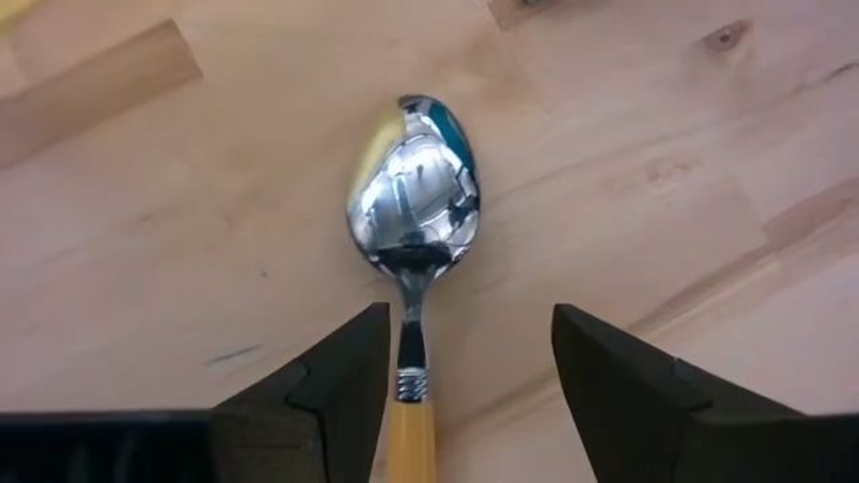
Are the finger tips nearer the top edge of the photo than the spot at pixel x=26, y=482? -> Yes.
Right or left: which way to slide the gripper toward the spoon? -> Left.
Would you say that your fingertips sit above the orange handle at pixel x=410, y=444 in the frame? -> Yes.
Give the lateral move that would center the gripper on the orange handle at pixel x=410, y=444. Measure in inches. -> 0.7 inches to the left.
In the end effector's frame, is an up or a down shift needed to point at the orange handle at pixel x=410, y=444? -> Down.
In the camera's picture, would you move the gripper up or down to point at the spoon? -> Up.
